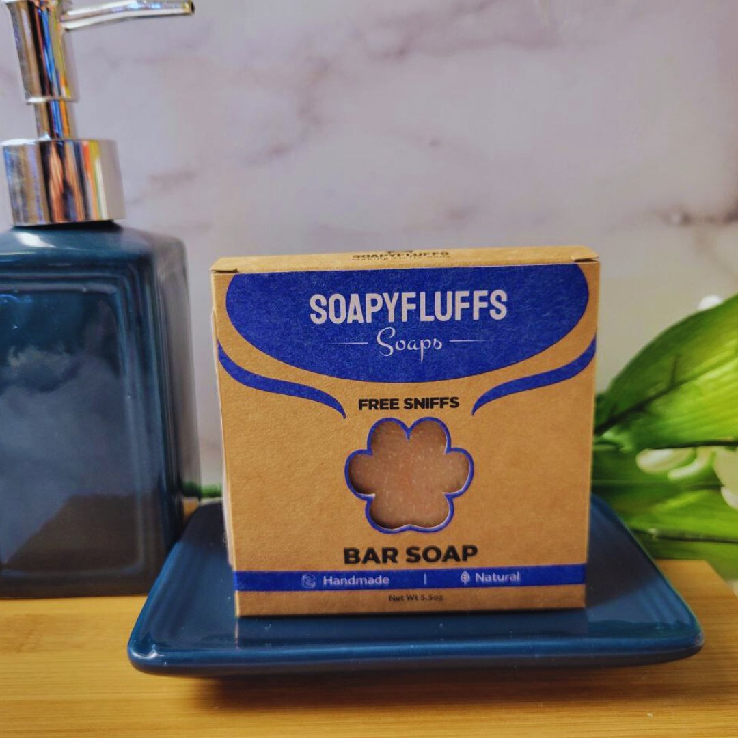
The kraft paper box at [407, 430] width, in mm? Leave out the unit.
84
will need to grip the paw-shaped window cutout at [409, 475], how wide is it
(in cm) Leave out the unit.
2.9
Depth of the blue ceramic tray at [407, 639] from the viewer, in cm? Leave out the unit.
26.5
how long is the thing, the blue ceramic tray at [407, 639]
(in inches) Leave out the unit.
4.9
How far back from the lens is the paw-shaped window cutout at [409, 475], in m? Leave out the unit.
0.274
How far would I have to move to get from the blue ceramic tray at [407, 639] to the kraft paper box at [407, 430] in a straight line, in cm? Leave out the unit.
4.7
